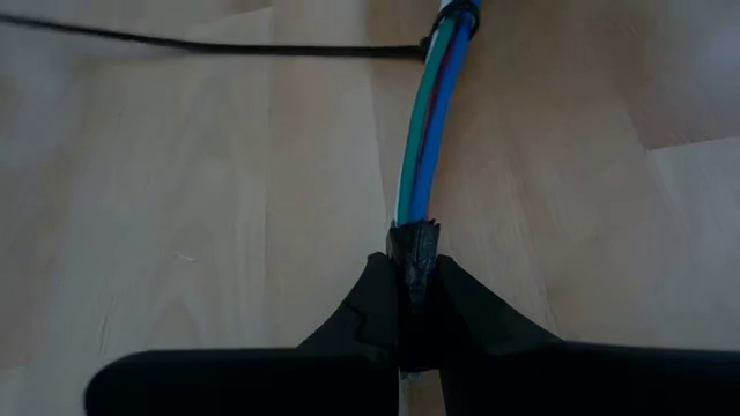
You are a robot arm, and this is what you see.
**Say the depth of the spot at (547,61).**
154 mm

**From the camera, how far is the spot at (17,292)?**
152 mm

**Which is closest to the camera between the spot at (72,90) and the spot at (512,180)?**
the spot at (512,180)

